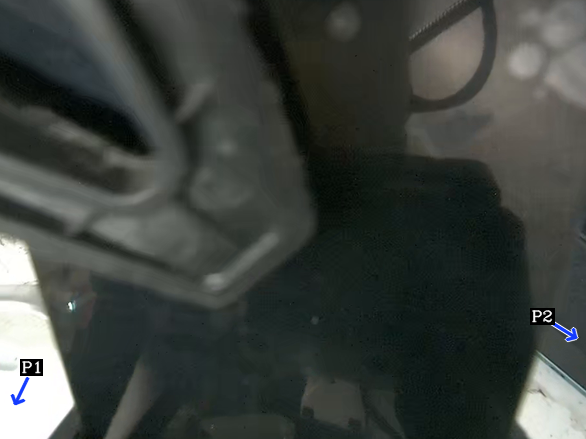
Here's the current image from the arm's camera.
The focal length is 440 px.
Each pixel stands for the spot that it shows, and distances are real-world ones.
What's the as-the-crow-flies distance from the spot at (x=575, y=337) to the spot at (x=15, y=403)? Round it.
36 centimetres.
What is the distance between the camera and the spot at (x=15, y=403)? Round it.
28 centimetres.
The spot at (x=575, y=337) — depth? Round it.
31 centimetres.
